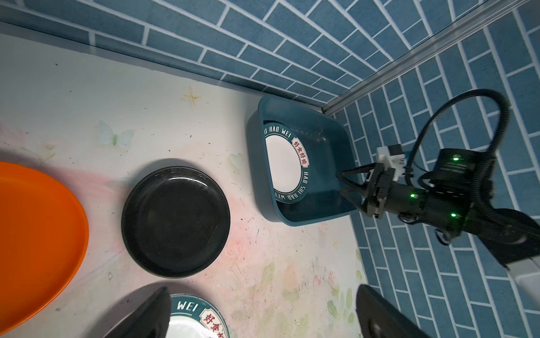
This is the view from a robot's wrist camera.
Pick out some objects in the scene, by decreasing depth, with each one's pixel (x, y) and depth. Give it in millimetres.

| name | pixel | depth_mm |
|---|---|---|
| dark teal plastic bin | [327, 144] | 580 |
| white plate with teal rim | [288, 159] | 443 |
| black plate | [175, 221] | 283 |
| white plate with teal rim | [192, 316] | 270 |

